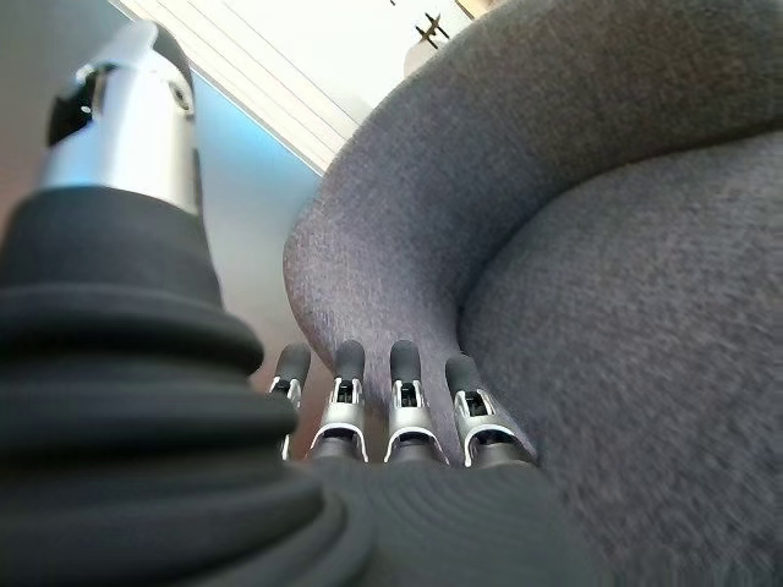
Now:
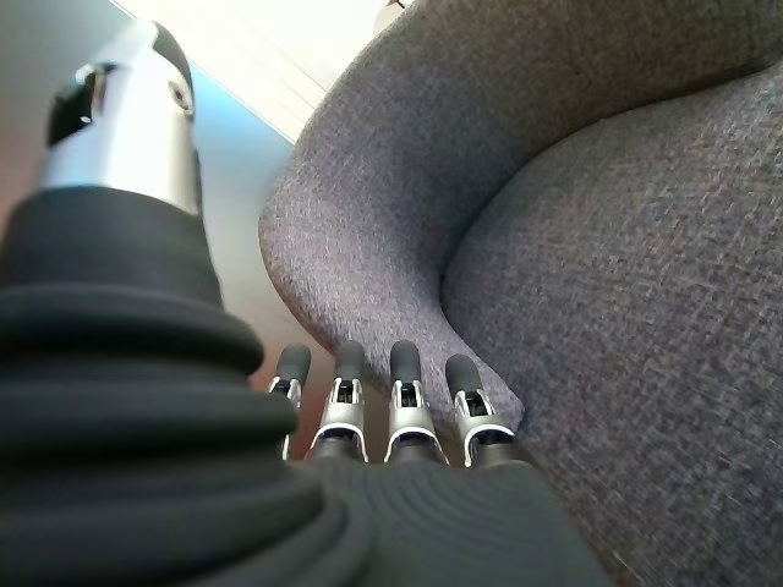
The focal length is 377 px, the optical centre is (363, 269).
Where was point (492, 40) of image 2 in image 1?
[517, 86]
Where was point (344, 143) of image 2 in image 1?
[369, 178]
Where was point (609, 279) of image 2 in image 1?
[629, 329]
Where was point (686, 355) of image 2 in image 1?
[704, 414]
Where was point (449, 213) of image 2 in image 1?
[470, 247]
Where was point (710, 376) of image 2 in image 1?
[726, 437]
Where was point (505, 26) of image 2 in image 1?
[530, 73]
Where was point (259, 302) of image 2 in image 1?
[280, 324]
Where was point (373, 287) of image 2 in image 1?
[390, 322]
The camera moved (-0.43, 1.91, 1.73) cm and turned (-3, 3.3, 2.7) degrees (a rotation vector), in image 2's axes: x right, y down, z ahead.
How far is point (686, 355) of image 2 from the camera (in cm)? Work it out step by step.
Same point in image 1: (704, 414)
Lens distortion: too large to triangulate
Depth by eye ≈ 34.8 cm
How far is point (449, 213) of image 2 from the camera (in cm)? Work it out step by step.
Same point in image 1: (470, 247)
Lens distortion: small
Corrected for the turn = (470, 247) rotated by (3, -3.3, -2.7) degrees = (446, 223)
Shift in y = 223 − 213 = 10 px
Pixels from centre = 223 − 269 = -46 px
Depth = (focal length × move down − pixels from centre × move ahead) ÷ shift = (377 × 1.91 − (-46) × 1.73) ÷ 10 = (720.07 − (-79.58)) ÷ 10 = 799.65 ÷ 10 = 80.0 cm
